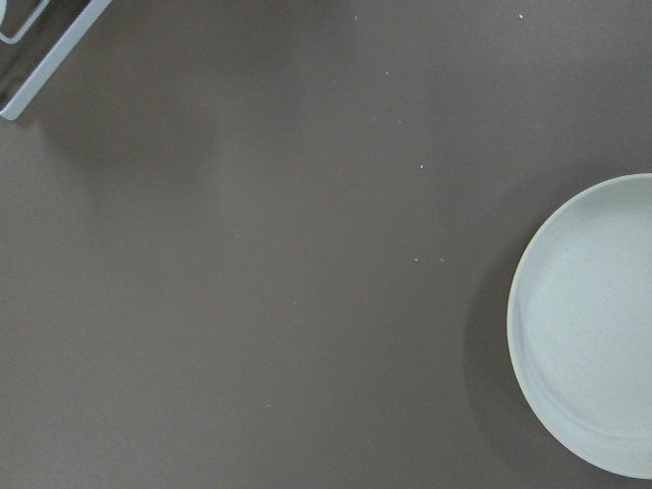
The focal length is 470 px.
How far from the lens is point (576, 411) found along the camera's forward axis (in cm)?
32.2

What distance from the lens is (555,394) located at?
0.321m

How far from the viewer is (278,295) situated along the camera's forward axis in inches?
12.52

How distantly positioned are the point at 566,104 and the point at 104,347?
35.8 cm

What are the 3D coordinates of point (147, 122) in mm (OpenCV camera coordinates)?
(-119, -83, 316)

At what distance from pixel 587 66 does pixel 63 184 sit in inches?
14.56

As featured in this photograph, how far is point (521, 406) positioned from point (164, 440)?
242mm

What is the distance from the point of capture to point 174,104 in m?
0.317

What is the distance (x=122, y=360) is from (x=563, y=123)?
342mm

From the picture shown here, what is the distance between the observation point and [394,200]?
32.5 centimetres

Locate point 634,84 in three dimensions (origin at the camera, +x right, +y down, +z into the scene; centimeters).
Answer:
(22.1, -11.7, 33.8)

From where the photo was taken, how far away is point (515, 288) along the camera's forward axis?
0.306 metres

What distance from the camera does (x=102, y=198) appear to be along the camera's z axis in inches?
12.31

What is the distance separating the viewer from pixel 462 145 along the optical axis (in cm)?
32.9

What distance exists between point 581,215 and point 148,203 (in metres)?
0.293

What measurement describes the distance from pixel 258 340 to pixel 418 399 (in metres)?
0.115

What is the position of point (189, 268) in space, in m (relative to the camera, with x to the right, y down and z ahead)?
(-0.091, 0.014, 0.315)

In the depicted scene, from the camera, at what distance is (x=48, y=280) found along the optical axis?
0.309 meters
